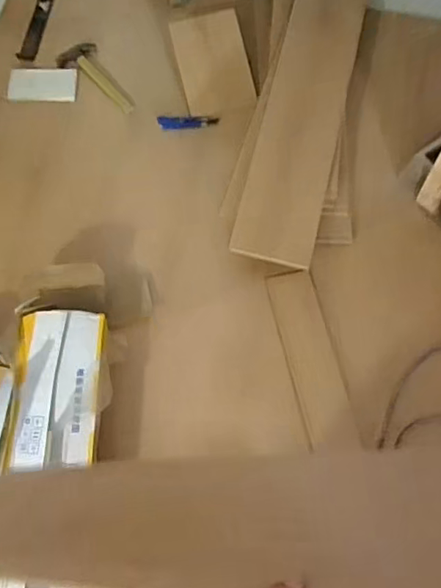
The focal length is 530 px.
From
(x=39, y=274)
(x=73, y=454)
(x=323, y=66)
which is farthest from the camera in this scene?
(x=323, y=66)

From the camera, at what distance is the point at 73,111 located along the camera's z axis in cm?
145.3

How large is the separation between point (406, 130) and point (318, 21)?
370 mm

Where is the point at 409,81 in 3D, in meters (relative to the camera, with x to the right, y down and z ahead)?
(0.505, -0.574, 1.474)

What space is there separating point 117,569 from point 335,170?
1055 millimetres

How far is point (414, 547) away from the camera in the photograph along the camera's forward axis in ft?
4.075

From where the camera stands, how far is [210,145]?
1.418 meters

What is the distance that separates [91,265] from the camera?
4.169ft

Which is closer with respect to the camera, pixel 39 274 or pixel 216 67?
pixel 39 274

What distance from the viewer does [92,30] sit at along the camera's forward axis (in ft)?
4.930

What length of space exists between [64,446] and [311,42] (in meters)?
1.176

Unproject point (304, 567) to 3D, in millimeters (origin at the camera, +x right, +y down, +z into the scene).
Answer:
(180, 592, 1188)

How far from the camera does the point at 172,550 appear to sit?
3.893 feet

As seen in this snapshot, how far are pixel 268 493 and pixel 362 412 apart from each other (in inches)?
11.29

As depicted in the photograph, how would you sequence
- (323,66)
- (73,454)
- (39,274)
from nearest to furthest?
1. (73,454)
2. (39,274)
3. (323,66)

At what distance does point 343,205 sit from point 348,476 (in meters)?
0.652

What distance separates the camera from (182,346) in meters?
1.283

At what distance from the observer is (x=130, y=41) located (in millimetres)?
1502

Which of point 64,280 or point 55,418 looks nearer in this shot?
point 55,418

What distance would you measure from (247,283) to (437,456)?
60.2 cm

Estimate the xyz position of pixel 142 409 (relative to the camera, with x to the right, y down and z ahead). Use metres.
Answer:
(-0.184, 0.269, 1.239)

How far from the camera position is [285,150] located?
4.375ft

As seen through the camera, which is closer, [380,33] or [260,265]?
[260,265]
